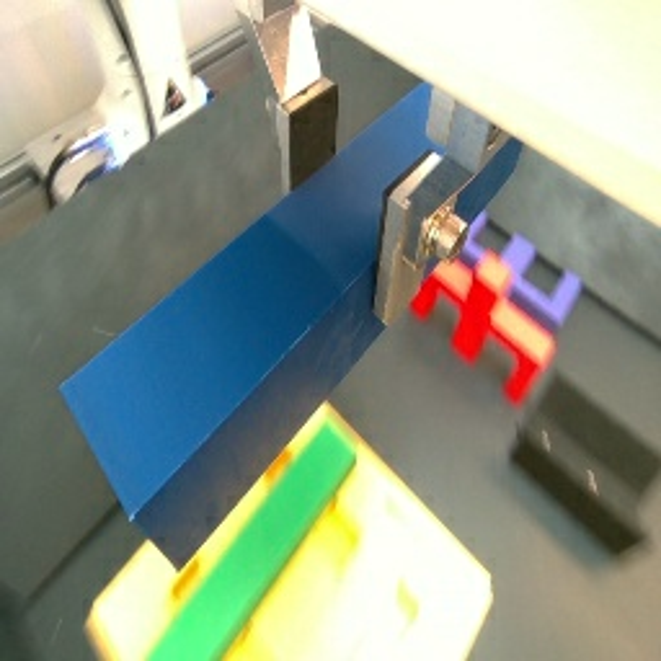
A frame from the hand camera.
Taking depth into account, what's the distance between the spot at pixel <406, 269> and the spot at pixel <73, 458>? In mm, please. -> 373 mm
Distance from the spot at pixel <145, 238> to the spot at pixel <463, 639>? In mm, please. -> 397 mm
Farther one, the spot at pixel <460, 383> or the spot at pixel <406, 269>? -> the spot at pixel <460, 383>
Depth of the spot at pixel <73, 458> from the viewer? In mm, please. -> 379 mm
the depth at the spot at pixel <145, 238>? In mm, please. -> 412 mm
